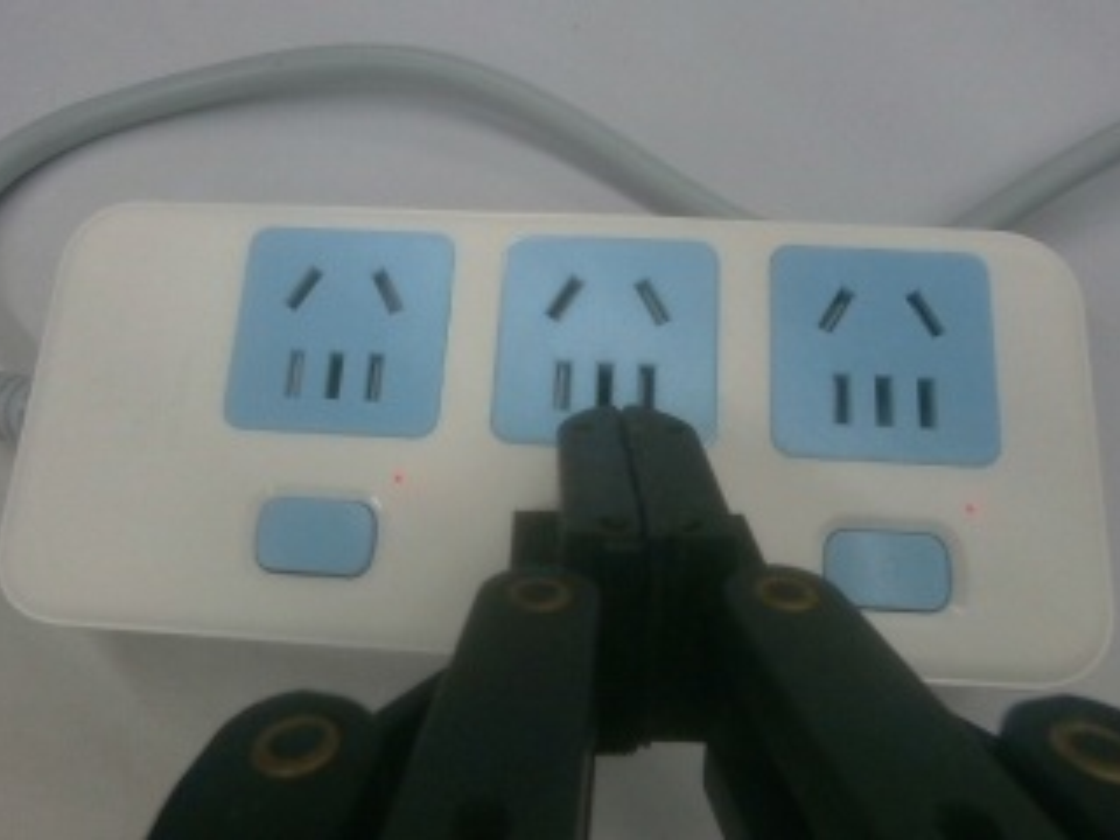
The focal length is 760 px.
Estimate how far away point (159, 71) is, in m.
0.169
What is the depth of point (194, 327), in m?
0.122
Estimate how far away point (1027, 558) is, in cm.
10.9
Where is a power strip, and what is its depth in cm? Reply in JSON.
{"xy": [141, 474], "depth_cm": 11.7}
